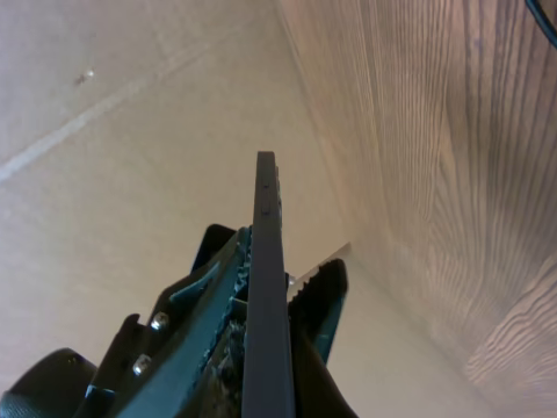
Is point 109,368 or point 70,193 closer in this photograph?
point 109,368

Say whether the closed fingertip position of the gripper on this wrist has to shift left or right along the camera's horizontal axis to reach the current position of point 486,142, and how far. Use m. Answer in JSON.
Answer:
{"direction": "right", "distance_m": 0.157}

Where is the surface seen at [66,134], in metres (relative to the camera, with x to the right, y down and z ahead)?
(-0.239, -0.084, 0.422)

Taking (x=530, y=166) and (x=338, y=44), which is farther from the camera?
(x=338, y=44)

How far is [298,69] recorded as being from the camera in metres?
0.51

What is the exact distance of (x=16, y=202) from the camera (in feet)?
1.46

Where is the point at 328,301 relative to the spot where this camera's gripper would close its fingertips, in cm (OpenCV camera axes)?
(1.7, -0.4, 3.1)

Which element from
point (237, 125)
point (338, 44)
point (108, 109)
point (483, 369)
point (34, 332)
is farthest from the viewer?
point (483, 369)

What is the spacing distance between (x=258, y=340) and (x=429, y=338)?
3.068 feet

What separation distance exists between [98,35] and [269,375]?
40.8cm

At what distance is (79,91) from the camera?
1.308 ft

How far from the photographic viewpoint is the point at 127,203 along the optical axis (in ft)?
1.74

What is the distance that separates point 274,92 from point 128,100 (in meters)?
0.20

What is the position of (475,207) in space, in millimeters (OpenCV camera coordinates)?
(186, -2, 354)

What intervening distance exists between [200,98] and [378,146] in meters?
0.23

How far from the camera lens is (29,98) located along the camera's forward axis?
37.8cm

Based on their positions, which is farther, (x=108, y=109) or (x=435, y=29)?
(x=108, y=109)

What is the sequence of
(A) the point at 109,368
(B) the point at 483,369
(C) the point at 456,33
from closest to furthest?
(A) the point at 109,368 → (C) the point at 456,33 → (B) the point at 483,369

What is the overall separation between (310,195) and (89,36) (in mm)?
476

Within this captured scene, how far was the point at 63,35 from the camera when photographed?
1.172 ft

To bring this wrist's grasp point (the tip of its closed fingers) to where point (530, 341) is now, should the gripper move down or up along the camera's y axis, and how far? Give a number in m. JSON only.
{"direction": "down", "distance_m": 0.122}

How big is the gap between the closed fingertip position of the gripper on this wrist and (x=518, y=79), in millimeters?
222

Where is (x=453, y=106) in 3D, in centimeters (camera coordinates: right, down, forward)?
(13.4, -7.9, 28.8)

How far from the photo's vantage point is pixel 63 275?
1.832 feet

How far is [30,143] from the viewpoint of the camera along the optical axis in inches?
16.08

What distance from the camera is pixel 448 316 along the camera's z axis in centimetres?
65.2

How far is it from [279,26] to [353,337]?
76.0cm
